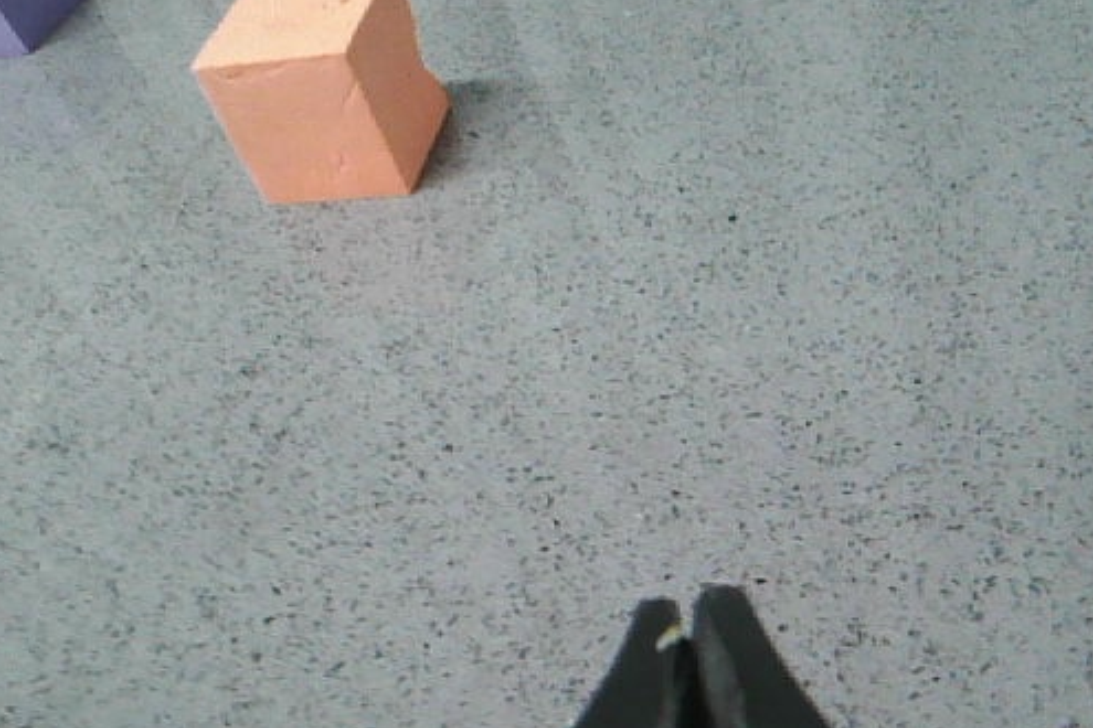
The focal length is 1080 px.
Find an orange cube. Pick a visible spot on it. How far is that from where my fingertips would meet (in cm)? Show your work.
Where the fingertips would meet: pixel (714, 678), depth: about 11.7 cm
Orange cube: pixel (327, 102), depth: about 38.9 cm
Forward = object depth - fingertip depth = 38.9 - 11.7 = 27.2 cm
Right of the fingertips: about -13.0 cm
Down from the fingertips: about -13.1 cm
Straight-line distance = sqrt(forward^2 + right^2 + down^2) = sqrt(27.2^2 + (-13.0)^2 + (-13.1)^2) = 32.9 cm
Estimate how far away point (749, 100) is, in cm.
41.9
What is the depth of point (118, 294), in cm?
40.5
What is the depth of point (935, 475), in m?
0.29
